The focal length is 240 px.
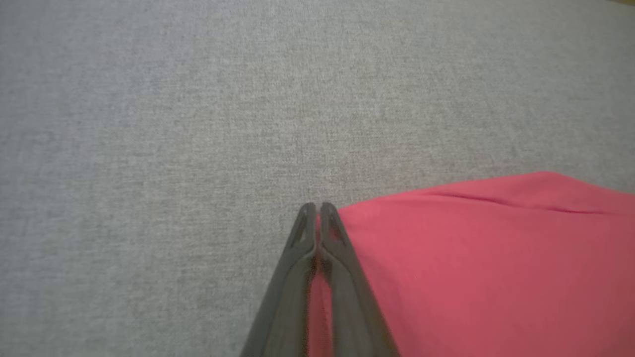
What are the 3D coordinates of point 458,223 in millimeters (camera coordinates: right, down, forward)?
(61, 15, 104)

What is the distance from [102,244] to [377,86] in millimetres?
141

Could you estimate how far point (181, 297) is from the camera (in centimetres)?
8.9

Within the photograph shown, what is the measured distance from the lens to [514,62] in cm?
14.2

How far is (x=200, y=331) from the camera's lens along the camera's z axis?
8.6 cm

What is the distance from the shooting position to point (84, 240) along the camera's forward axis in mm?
92

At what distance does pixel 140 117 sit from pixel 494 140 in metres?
0.172

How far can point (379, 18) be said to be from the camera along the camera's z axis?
0.145m

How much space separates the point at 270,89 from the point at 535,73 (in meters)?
0.158

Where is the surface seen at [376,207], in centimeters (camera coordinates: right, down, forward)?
(2.5, 0.8, 10.5)

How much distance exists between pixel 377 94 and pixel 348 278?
9.5cm

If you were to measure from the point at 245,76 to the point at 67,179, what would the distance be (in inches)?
3.57

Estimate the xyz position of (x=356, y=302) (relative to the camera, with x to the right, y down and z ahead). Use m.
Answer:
(0.010, 0.029, 0.061)

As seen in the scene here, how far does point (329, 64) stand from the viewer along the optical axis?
127 mm

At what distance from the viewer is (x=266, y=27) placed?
0.134m

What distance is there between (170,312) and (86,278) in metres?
0.036

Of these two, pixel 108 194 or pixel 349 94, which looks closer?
pixel 108 194

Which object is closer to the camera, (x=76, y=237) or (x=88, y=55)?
(x=76, y=237)

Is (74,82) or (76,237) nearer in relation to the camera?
(76,237)

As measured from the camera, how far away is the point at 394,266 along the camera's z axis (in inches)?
3.78

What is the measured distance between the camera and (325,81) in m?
0.123
